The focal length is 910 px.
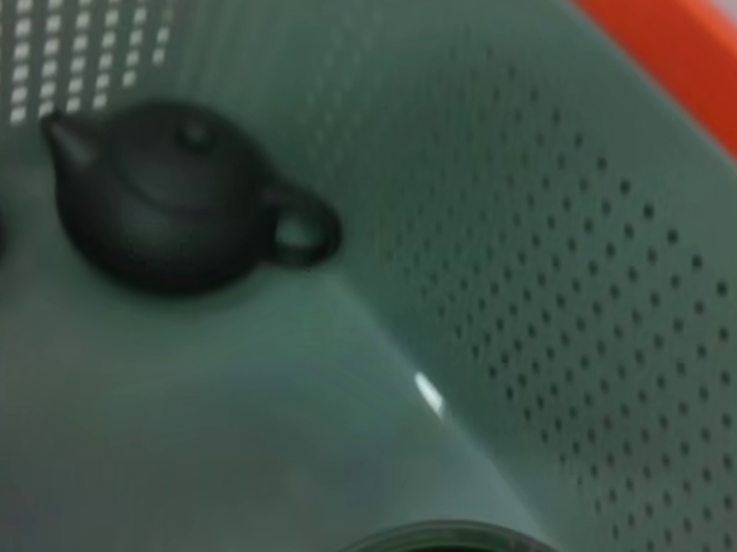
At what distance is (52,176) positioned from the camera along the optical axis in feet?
1.184

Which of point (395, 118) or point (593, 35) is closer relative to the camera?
point (593, 35)

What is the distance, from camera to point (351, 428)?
1.156ft

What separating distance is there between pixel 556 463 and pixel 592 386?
43mm

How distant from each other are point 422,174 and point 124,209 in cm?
10.7

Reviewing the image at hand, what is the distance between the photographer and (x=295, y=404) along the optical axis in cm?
35.0

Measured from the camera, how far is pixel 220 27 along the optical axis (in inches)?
14.08

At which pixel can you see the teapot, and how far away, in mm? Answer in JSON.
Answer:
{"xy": [174, 197], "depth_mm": 327}

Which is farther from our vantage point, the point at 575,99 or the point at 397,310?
the point at 397,310

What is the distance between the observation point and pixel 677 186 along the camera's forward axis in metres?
0.261

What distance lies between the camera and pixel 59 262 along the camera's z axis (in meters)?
0.345

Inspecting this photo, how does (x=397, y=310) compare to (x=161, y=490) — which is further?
(x=397, y=310)

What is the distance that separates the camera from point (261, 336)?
0.362 metres

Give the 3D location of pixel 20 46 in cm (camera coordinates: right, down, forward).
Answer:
(-11.8, -7.8, 31.7)

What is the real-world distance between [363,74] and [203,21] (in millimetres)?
70

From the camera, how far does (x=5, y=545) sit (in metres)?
0.287

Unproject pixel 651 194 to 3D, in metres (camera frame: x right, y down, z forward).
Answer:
(0.084, -0.024, 0.268)

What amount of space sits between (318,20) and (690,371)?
0.180 m
